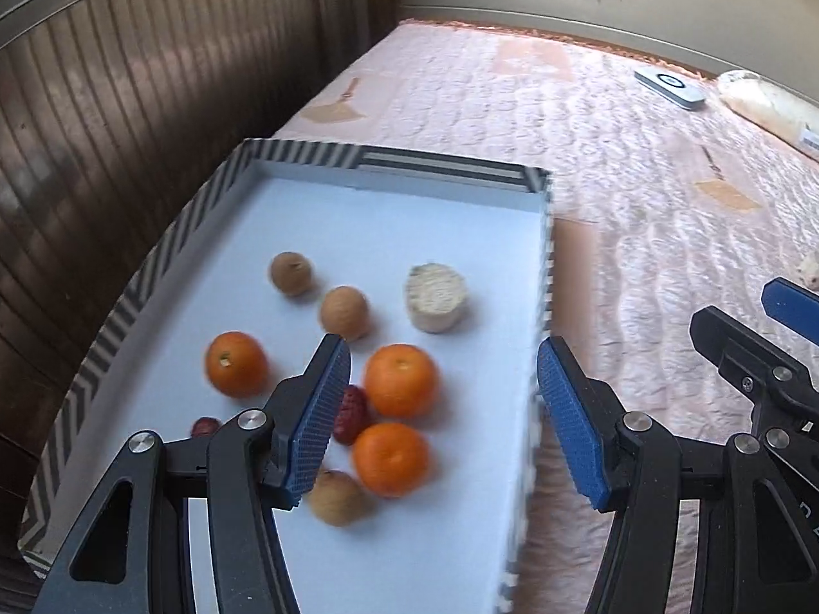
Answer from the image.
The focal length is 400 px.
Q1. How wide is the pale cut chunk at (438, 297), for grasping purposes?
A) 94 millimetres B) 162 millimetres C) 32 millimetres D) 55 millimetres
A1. C

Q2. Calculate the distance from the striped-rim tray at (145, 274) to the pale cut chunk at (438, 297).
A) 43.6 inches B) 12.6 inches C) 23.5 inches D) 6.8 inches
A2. D

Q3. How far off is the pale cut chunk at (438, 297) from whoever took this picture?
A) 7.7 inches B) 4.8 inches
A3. A

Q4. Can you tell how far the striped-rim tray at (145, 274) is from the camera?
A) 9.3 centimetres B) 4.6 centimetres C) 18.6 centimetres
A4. C

